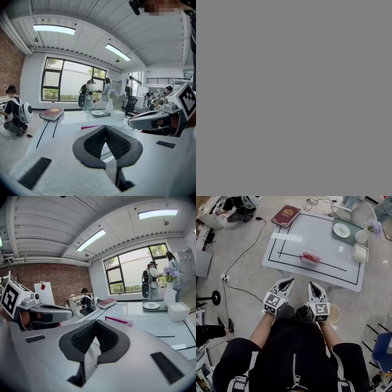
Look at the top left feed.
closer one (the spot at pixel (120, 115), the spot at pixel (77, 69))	the spot at pixel (120, 115)
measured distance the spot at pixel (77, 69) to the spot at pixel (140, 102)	14.2 feet
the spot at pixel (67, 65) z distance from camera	8.8 feet
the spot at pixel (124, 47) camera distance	4.8 feet
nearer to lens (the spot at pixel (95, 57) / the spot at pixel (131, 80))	the spot at pixel (95, 57)
